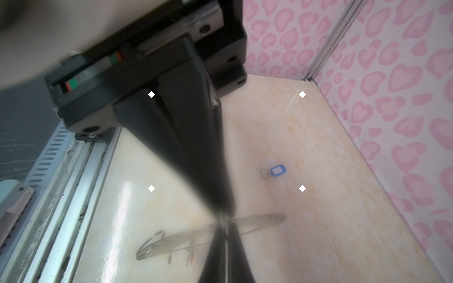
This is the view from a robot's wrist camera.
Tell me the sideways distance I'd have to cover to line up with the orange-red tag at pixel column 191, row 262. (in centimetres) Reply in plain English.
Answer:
Roughly 5.7 cm to the left.
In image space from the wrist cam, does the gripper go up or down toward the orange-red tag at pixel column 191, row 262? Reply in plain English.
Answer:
Down, as the camera sees it.
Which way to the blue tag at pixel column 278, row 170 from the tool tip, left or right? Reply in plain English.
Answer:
I'm going with right.
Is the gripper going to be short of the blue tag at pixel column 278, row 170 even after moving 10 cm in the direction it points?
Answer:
Yes.
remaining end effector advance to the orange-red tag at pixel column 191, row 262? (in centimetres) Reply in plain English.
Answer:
9.9 cm or so.
